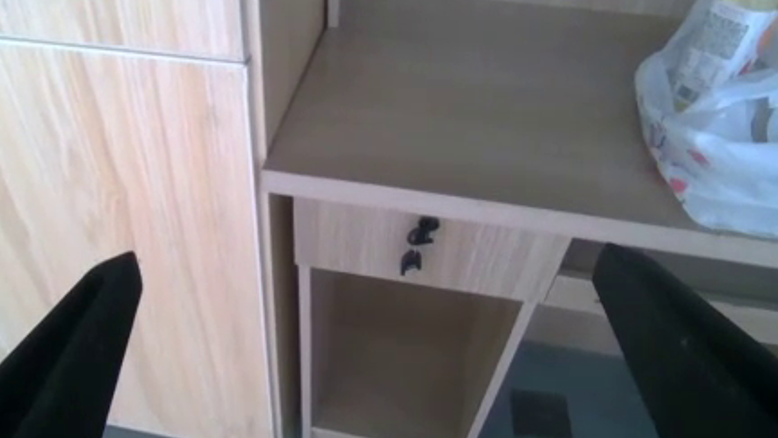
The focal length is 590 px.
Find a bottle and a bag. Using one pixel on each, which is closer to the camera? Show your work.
Bottle: pixel (728, 40), depth ≈ 56.8 cm
Bag: pixel (768, 154), depth ≈ 47.7 cm
Depths: 47.7 < 56.8
Answer: bag
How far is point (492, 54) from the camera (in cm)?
70.2
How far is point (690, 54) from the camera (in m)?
0.597
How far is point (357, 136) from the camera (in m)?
0.600
